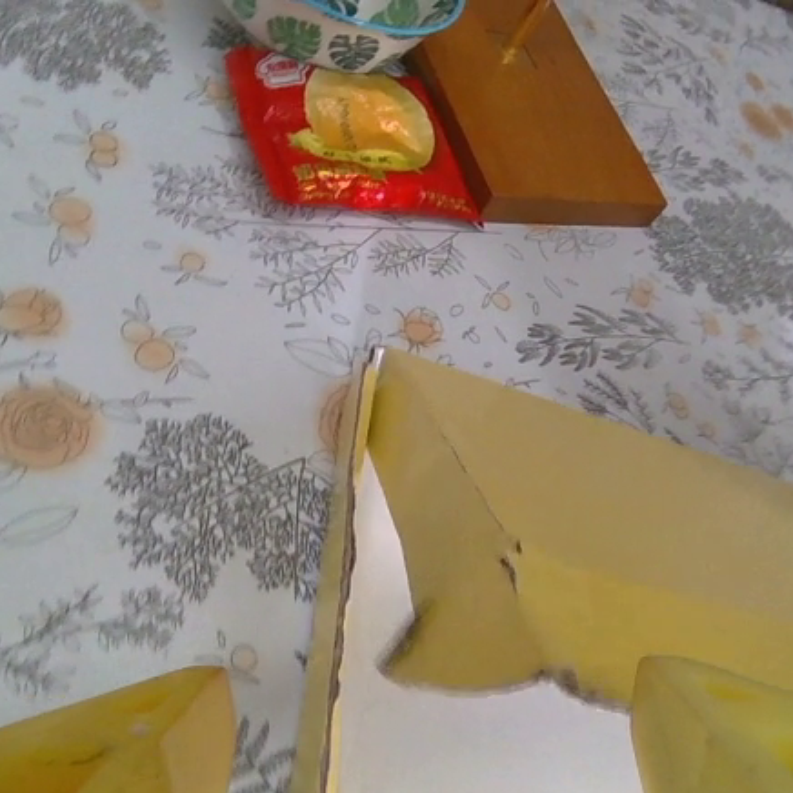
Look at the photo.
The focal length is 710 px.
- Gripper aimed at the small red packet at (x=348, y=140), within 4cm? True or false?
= False
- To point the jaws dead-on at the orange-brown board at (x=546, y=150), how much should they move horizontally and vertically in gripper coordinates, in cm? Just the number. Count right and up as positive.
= 6.0, 4.7
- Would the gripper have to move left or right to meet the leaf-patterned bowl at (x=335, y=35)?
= left
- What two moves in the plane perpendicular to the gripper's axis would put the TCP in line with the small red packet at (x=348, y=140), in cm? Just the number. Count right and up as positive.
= -3.3, 5.4
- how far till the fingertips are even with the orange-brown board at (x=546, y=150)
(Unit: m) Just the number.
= 0.312
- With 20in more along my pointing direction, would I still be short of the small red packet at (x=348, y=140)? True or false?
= False
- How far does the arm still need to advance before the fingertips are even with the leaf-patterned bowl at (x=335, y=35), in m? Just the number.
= 0.250
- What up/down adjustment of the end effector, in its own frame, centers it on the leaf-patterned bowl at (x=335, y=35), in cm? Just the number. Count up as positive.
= 9.3
